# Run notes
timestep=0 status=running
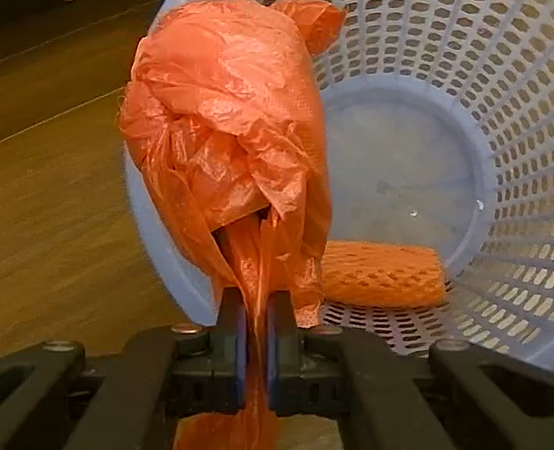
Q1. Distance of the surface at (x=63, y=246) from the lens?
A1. 44.7 centimetres

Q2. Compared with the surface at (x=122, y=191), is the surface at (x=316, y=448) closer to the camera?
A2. Yes

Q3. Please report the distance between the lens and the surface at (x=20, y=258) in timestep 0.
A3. 43.9 centimetres

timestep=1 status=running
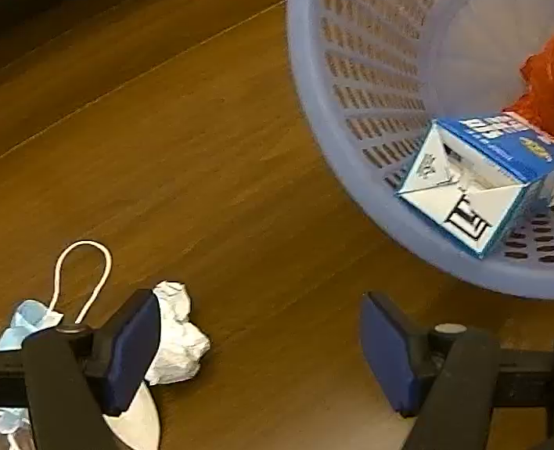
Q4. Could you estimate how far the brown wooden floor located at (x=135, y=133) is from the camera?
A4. 49.4 centimetres

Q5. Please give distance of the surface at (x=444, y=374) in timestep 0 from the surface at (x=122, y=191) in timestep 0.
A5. 42.9 centimetres

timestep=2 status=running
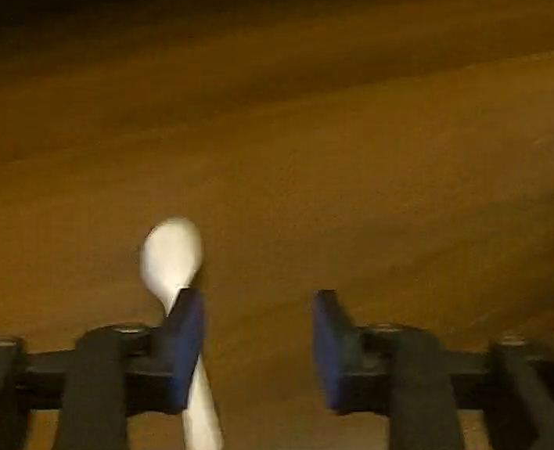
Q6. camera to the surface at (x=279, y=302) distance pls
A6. 32.0 centimetres

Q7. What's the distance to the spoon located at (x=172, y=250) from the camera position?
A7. 33.6 centimetres

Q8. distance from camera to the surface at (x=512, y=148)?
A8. 37.8 centimetres

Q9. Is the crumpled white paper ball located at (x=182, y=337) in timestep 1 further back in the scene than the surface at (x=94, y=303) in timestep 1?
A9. No

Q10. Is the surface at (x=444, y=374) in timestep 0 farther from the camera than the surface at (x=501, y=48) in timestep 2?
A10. No

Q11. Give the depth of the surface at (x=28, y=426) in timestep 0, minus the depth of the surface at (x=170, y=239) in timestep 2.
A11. -27.2 centimetres

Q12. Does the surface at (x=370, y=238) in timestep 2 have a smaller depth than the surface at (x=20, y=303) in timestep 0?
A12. Yes

